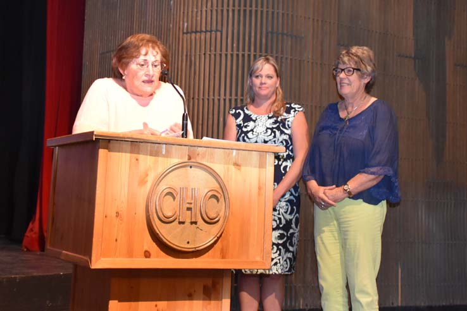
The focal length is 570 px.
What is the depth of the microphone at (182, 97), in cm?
206.1
